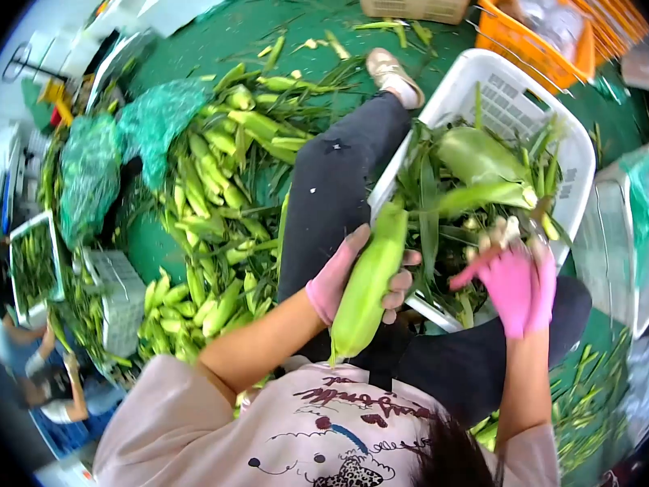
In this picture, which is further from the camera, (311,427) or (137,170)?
(137,170)

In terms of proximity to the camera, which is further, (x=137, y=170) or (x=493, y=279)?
(x=137, y=170)

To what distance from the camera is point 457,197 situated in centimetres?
31.8

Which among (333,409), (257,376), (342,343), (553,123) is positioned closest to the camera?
(333,409)

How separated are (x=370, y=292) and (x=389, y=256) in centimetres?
4.8

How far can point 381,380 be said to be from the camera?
29.5cm

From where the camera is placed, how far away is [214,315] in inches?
28.53

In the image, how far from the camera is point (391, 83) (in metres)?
0.578

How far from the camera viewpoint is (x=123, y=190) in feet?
3.186

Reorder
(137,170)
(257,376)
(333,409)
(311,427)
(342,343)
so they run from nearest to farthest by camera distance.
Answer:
(311,427) < (333,409) < (342,343) < (257,376) < (137,170)

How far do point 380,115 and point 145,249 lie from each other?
1.108m

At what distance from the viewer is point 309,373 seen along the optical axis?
28.5cm

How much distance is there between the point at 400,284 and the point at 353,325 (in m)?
0.071

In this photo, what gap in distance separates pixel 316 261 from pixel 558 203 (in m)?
0.616

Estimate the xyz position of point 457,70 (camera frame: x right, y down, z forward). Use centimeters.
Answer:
(28.2, -37.1, 38.2)

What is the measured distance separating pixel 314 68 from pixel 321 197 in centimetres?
68.3

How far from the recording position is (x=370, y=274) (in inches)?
10.95

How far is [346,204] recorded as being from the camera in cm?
37.0

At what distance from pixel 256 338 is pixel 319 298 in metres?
0.105

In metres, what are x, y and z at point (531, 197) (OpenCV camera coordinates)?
(0.295, -0.065, 0.261)

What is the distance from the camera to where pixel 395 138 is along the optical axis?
547 millimetres

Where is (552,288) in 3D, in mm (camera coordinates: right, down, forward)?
(272, 55, 201)
